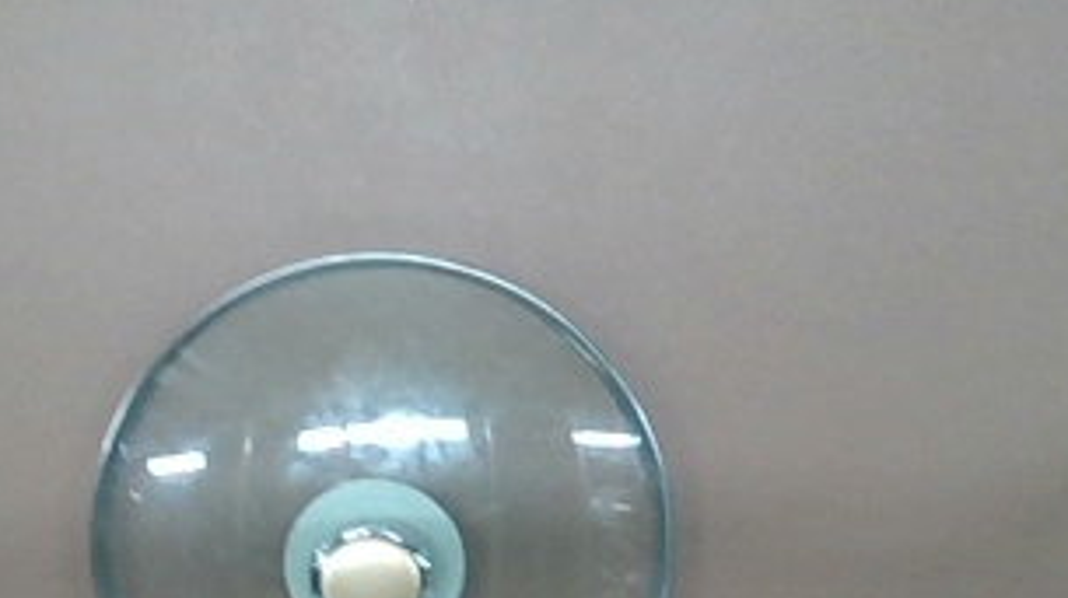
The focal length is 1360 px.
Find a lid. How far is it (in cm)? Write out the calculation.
Position in the image: (383, 550)
Edges: (92, 540), (667, 540)
Size in pixels = 667 − 92 = 575 px
Actual size ≈ 23.6 cm
Depth = focal length × actual size / size in pixels = 1360 × 23.6 / 575 = 55.8 cm
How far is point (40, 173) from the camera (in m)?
0.539
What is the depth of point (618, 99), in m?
0.527
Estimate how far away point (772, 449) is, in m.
0.549
